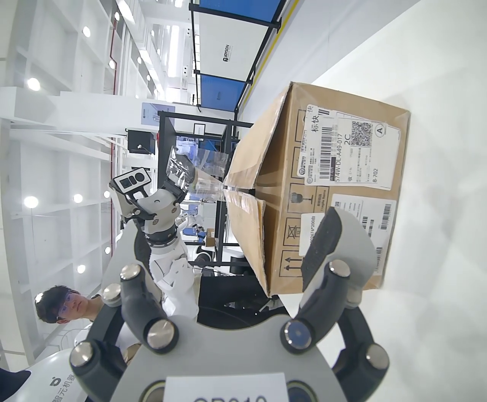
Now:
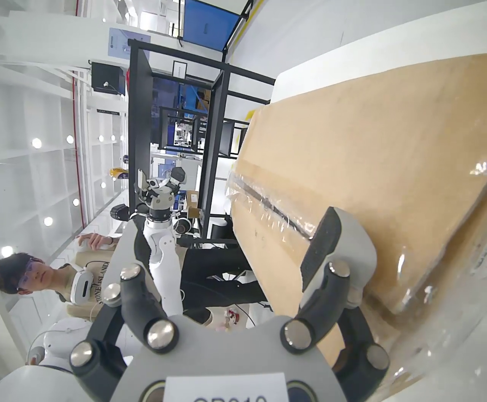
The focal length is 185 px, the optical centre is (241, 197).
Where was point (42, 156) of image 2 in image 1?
[82, 209]
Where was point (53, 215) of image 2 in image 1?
[86, 263]
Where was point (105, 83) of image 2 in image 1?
[139, 146]
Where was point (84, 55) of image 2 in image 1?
[121, 125]
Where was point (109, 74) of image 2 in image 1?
[142, 138]
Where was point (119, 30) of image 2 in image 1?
[149, 104]
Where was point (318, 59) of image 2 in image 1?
hidden
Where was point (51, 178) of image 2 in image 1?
[88, 229]
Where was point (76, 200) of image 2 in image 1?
[108, 248]
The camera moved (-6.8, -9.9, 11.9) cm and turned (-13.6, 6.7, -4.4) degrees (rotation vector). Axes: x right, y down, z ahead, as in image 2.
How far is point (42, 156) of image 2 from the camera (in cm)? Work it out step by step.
Same point in image 1: (82, 209)
Lens distortion: too large to triangulate
Depth by eye ≈ 359.5 cm
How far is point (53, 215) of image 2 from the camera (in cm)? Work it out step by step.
Same point in image 1: (86, 263)
Lens distortion: too large to triangulate
Depth by eye ≈ 398.0 cm
